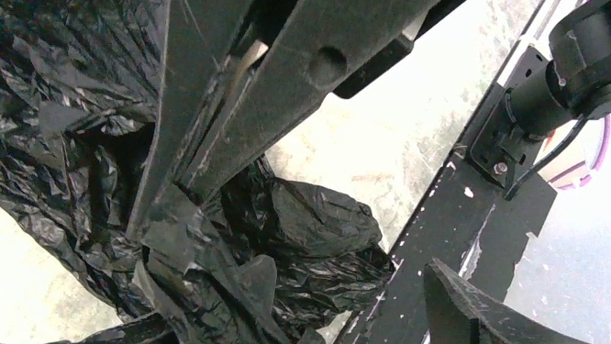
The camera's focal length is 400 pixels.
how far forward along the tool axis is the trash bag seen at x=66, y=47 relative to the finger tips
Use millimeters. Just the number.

156

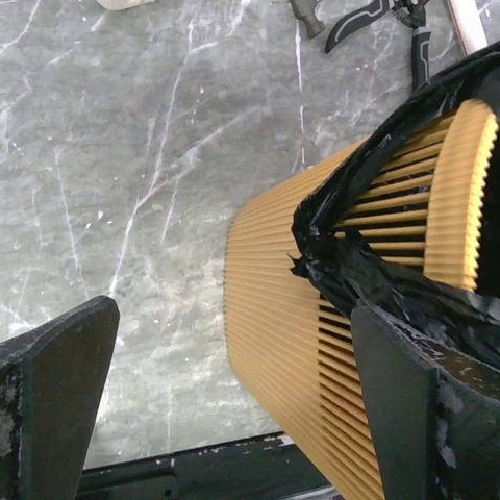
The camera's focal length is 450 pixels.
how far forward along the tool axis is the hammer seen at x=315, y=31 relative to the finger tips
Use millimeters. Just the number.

369

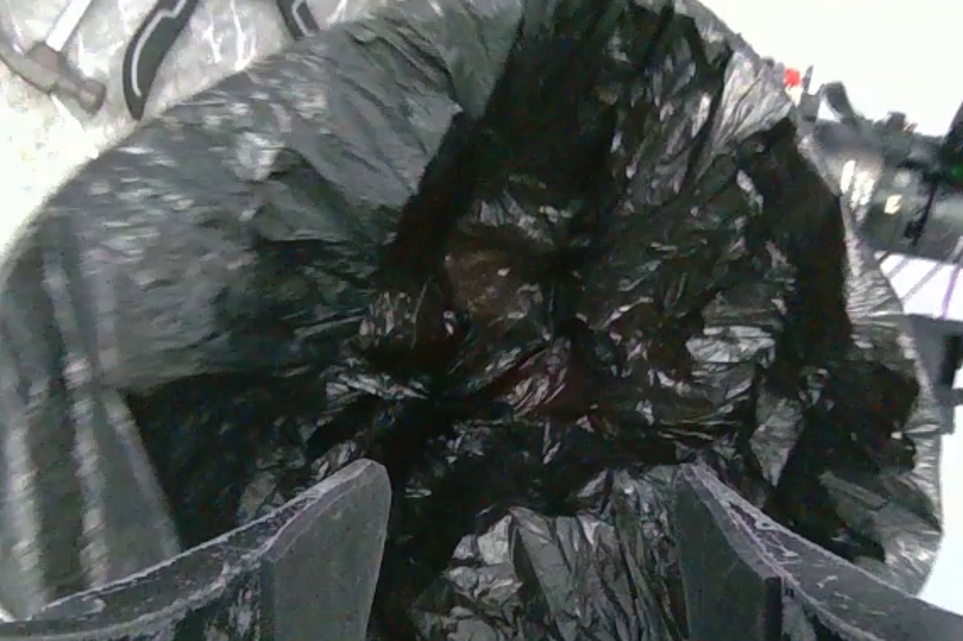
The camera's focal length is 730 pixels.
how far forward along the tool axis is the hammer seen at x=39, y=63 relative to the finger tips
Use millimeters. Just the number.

297

